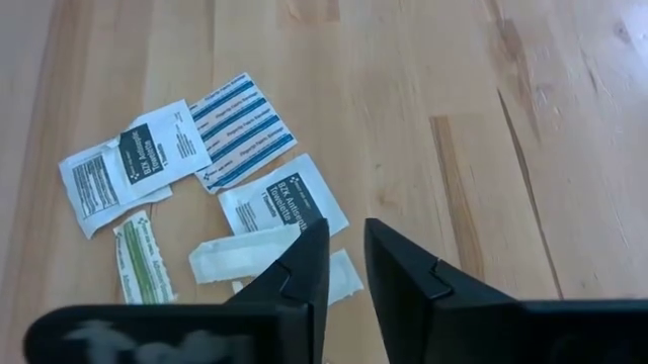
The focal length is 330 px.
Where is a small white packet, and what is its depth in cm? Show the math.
Pixel: (289, 197)
Endpoints: (236, 234), (328, 189)
Apparent size = √((328 - 236)² + (234 - 189)²) = 102 px
True size ≈ 5.5 cm
Distance = focal length × true size / apparent size = 330 × 5.5 / 102 = 17.8 cm
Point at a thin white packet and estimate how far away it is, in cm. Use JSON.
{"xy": [246, 135], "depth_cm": 19.6}
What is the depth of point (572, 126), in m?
0.185
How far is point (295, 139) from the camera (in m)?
0.195
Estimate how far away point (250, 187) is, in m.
0.185
